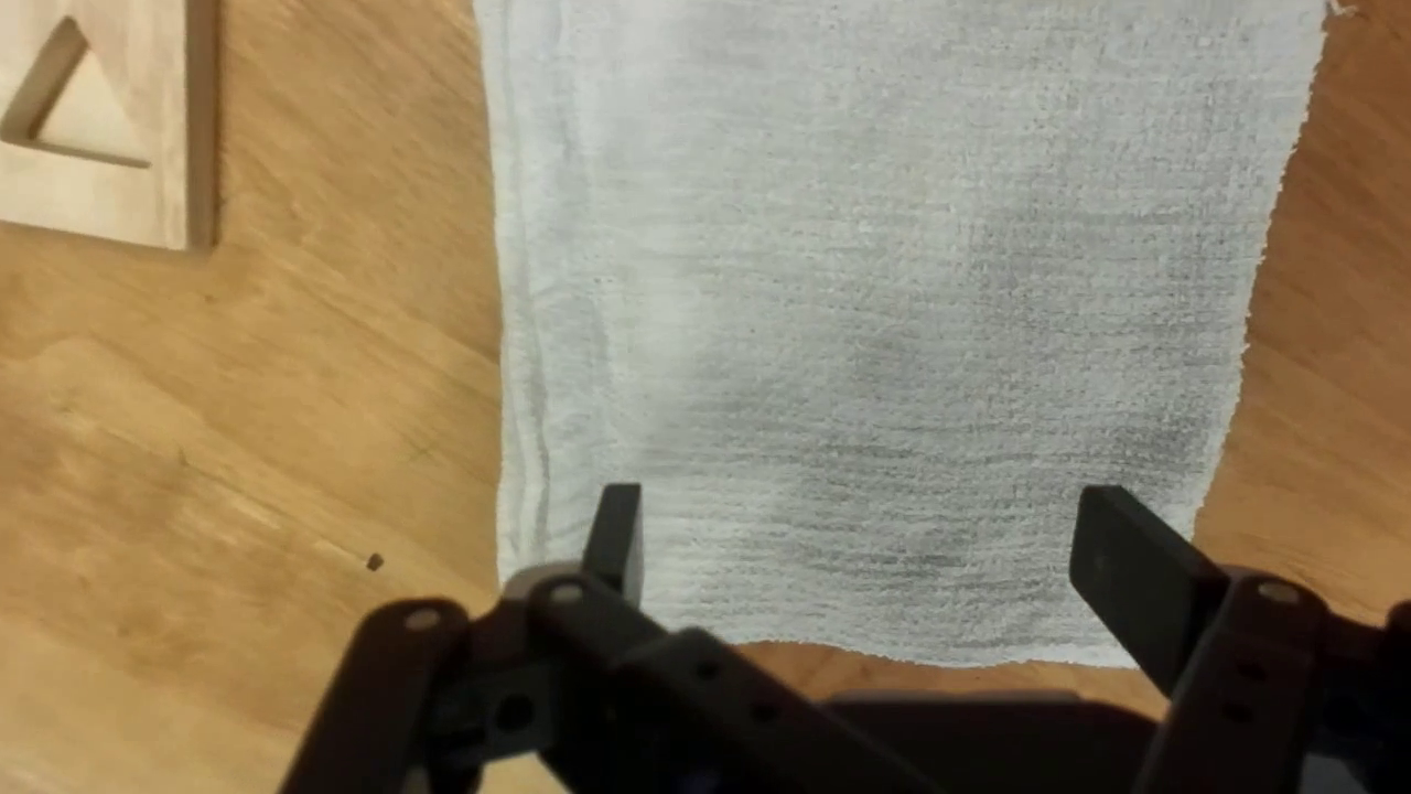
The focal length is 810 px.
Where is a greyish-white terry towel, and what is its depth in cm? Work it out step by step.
Location: (884, 216)
Edge pixels: (504, 332), (1243, 332)
Apparent size = 1243 - 504 = 739 px
Real size ≈ 19.9 cm
Distance from the camera = focal length * real size / apparent size = 810 * 19.9 / 739 = 21.8 cm
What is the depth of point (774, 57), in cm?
20.3
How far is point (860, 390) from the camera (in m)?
0.226
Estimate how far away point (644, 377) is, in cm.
22.7
